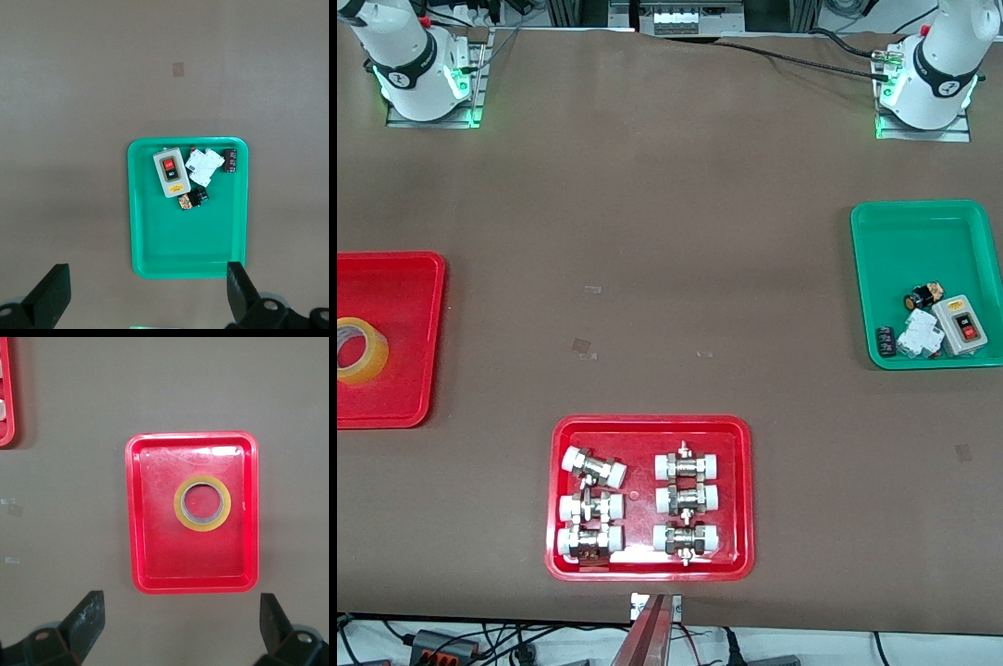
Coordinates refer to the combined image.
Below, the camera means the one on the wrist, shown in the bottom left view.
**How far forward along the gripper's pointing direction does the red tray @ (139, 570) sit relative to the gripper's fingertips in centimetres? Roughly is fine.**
39

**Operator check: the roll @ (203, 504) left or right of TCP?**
right

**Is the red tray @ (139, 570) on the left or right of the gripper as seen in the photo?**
left

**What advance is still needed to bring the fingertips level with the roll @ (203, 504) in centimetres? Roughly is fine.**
41

